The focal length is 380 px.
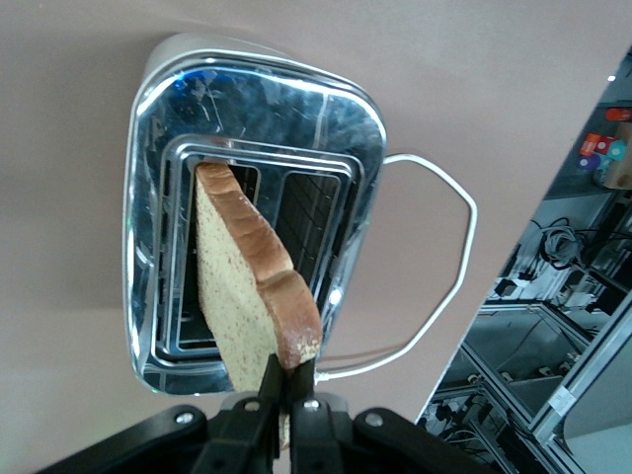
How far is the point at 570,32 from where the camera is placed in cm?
45.7

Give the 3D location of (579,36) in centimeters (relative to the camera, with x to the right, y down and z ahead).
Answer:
(31.9, -24.8, 46.3)

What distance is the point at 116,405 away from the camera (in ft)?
1.66

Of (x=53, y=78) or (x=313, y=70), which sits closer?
(x=313, y=70)

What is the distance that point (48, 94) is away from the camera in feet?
1.03

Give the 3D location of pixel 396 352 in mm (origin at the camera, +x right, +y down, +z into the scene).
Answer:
(134, 196, 658)

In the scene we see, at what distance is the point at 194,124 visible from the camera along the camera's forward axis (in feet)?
0.64

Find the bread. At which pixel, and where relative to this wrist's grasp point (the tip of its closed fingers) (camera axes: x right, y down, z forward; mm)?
(242, 286), offset (-23, -38, 4)

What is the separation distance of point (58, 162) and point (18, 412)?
331 mm

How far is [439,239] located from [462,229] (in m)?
0.04

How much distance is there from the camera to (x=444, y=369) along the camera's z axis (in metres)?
0.74

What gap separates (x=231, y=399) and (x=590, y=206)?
2.01 metres

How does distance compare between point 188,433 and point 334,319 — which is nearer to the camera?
point 188,433

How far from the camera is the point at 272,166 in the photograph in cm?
22.1

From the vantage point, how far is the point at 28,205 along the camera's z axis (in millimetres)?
352

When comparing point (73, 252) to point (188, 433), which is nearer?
point (188, 433)

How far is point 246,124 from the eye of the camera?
0.20 metres

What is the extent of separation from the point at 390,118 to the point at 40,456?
629mm
